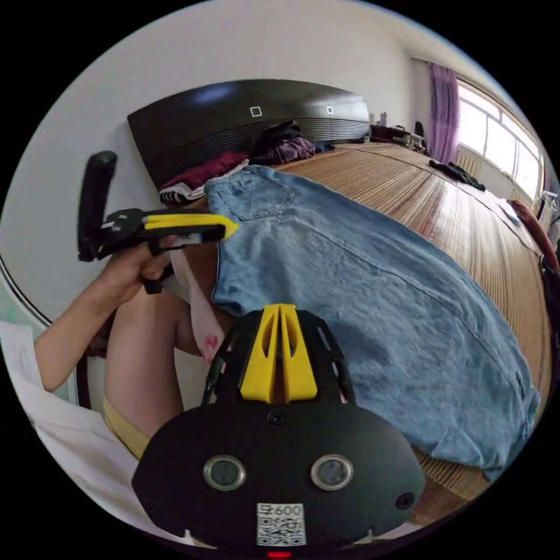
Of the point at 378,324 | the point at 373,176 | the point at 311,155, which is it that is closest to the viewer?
the point at 378,324

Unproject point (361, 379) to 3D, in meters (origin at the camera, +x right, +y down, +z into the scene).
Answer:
(0.091, 0.098, 0.149)

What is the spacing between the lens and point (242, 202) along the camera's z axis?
16.49 inches

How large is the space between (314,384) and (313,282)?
0.602 feet

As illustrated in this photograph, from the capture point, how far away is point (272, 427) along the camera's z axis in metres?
0.041

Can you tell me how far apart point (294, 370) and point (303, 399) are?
0.014 metres

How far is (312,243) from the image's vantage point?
282 mm

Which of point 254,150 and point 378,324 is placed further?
point 254,150

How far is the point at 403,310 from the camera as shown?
0.180m

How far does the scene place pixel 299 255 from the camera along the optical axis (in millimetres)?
271

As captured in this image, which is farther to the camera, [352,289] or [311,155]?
[311,155]

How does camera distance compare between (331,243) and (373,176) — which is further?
(373,176)

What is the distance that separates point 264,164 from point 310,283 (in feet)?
2.781

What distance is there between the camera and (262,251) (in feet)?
0.946

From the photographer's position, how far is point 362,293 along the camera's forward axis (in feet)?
0.682

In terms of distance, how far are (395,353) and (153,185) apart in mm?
1371

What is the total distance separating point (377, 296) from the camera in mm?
201

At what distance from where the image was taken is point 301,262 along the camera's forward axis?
0.260 meters

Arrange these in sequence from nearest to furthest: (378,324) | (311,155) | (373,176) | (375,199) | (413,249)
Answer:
(378,324) → (413,249) → (375,199) → (373,176) → (311,155)

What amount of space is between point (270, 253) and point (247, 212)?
180 millimetres

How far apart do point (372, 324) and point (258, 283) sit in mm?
169

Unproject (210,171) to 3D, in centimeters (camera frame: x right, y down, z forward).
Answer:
(-28.6, -49.8, 57.1)

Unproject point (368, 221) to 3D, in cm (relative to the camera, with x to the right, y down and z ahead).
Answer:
(17.9, -12.9, 27.9)
